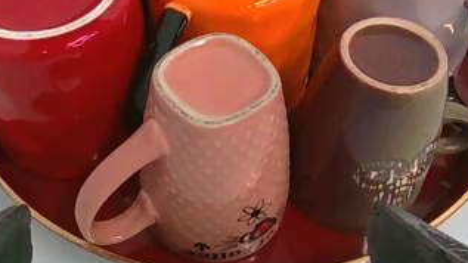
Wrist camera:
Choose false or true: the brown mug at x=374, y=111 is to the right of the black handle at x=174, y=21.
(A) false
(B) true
B
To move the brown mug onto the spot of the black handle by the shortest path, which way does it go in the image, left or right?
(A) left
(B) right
A
